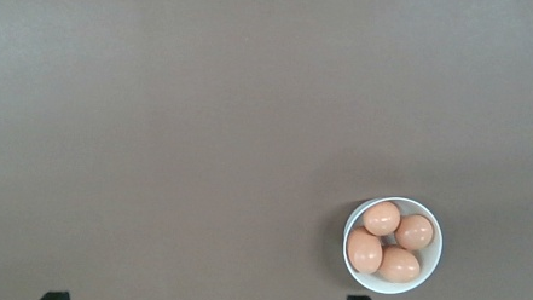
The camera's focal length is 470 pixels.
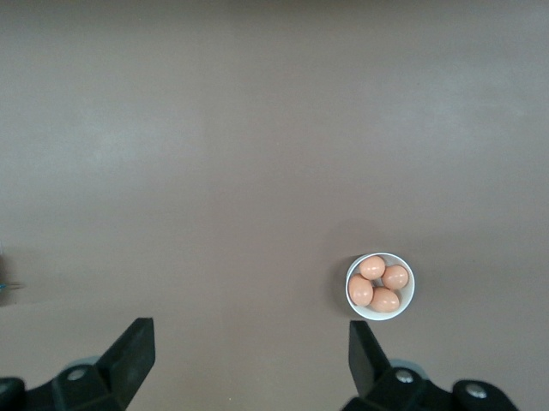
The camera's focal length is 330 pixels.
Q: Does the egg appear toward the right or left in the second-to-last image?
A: right
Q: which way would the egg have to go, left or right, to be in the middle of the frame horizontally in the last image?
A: left
